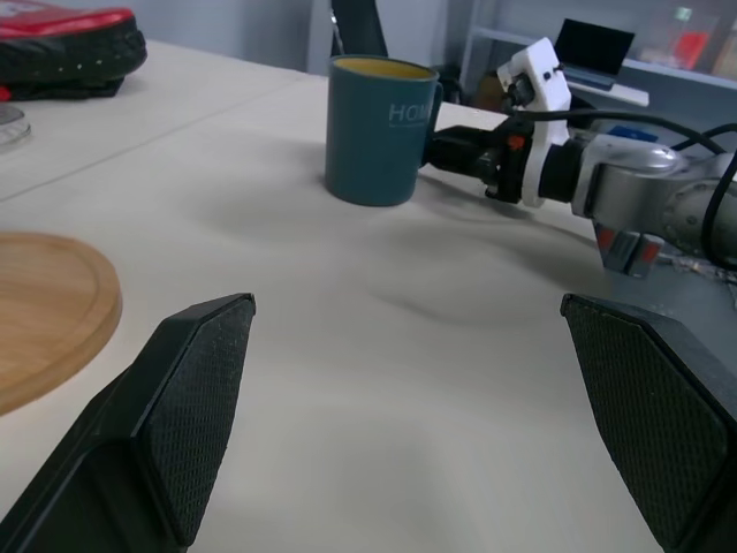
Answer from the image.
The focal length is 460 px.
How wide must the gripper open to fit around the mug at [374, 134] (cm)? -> 7.6
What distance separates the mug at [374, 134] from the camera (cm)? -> 31.7
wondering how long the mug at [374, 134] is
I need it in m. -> 0.117
